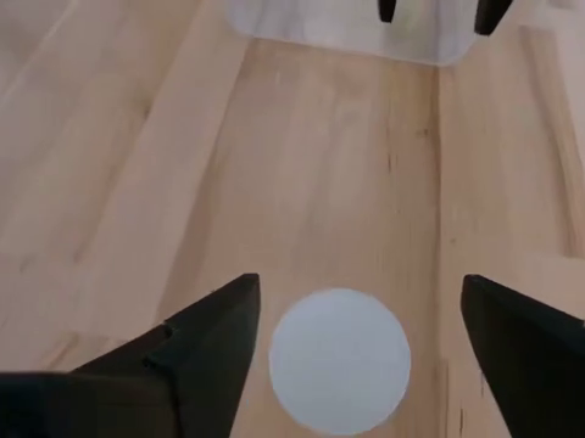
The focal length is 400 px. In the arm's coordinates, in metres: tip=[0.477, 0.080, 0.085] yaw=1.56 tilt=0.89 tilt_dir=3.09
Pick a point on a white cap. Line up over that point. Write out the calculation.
White cap: at (340, 358)
Spot straight below the gripper: (356, 316)
Error right in the picture: about -0.005 m
Error up in the picture: about -0.013 m
Picture right, in the arm's axes = (cos(yaw), sin(yaw)) = (cos(1.56), sin(1.56)) = (0.011, 1.000)
Picture up, in the arm's axes = (-sin(yaw), cos(yaw)) = (-1.000, 0.011)
Move = error right * picture right + error up * picture up = -0.005 * (0.011, 1.000) + (-0.013) * (-1.000, 0.011) = (0.013, -0.005) m
New position = tip + move = (0.477, 0.080) + (0.013, -0.005) = (0.490, 0.075) m
Length of the move = sqrt(0.013^2 + (-0.005)^2) = 0.014 m
Lined up before the move (within 0.02 m)? 0.014 < 0.02, so yes
